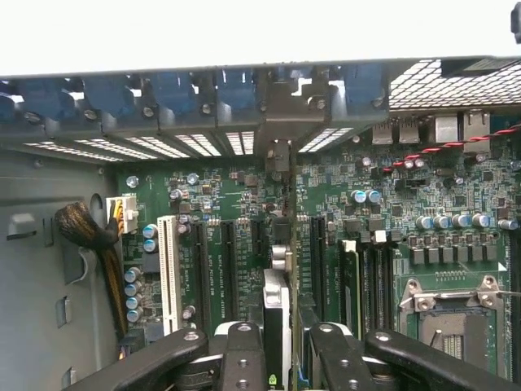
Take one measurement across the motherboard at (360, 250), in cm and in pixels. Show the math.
Real span ≈ 27.6 cm
Edge pixels: (122, 241), (510, 257)
Span in the image = sqrt((510 - 122)^2 + (257 - 241)^2) = 388 px
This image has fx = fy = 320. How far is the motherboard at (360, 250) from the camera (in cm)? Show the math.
Distance = focal length * real span / span in the image = 320 * 27.6 / 388 = 22.8 cm
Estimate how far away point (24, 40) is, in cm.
7.0
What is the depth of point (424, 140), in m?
0.21
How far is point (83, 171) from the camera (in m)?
0.19
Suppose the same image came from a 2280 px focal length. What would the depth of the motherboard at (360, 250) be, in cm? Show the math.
Distance = focal length * real span / span in the image = 2280 * 27.6 / 388 = 162.2 cm
